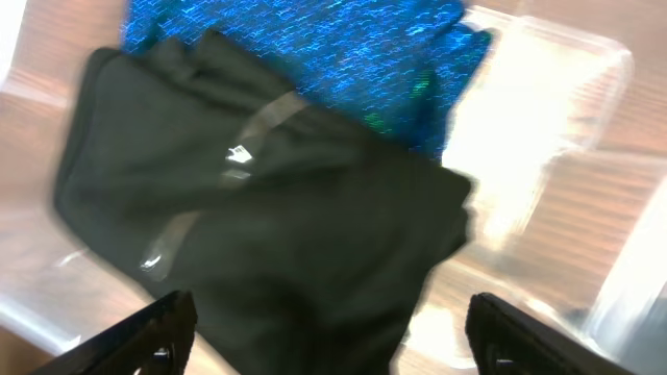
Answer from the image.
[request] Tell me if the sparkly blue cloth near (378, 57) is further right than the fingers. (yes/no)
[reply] yes
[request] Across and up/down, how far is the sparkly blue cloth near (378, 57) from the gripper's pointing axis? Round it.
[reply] The gripper should go 0.03 m right and 0.06 m up.
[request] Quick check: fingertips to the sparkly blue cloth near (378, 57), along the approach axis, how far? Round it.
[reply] 0.14 m or so.
